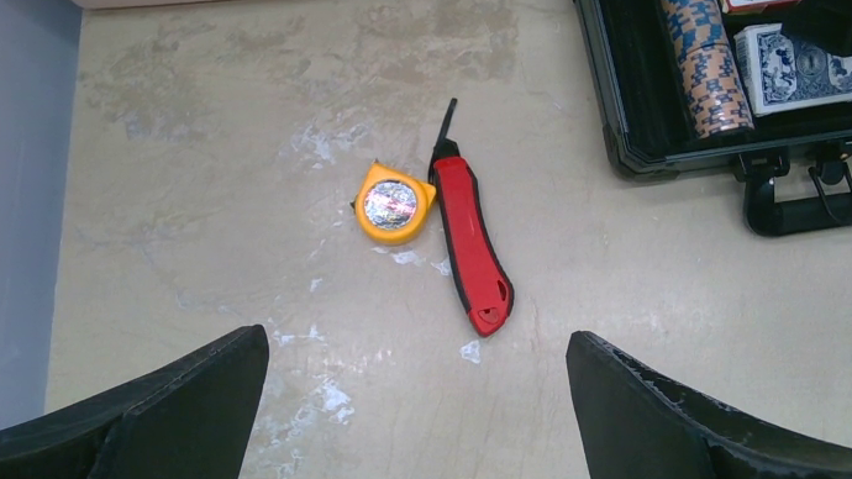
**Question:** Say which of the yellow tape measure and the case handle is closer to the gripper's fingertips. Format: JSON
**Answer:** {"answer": "yellow tape measure"}

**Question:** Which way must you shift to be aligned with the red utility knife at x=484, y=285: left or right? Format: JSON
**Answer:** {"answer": "right"}

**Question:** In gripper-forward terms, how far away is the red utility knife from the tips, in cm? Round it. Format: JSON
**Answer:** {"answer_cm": 17}

